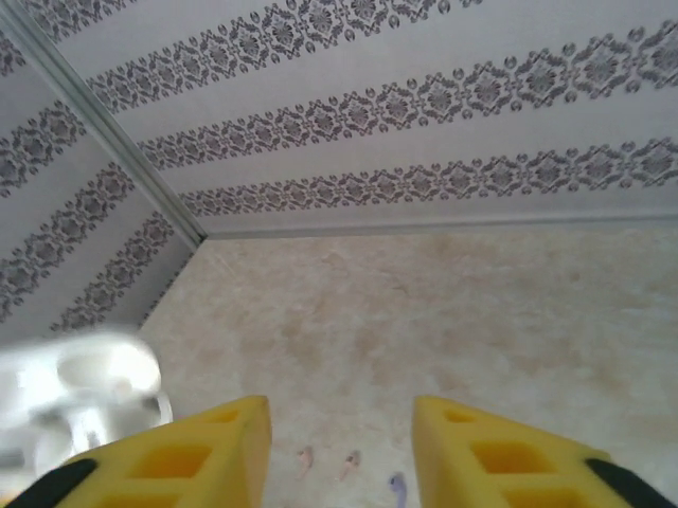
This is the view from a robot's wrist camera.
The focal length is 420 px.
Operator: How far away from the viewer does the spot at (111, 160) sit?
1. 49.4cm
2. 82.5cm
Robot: 2
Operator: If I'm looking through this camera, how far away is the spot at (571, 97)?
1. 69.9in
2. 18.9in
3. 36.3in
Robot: 2
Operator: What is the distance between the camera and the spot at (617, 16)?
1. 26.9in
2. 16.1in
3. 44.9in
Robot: 2
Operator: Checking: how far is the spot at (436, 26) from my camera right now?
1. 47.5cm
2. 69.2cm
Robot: 1
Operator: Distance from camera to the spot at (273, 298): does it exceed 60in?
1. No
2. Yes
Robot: 1
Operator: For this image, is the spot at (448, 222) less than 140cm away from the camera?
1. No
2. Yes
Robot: 2
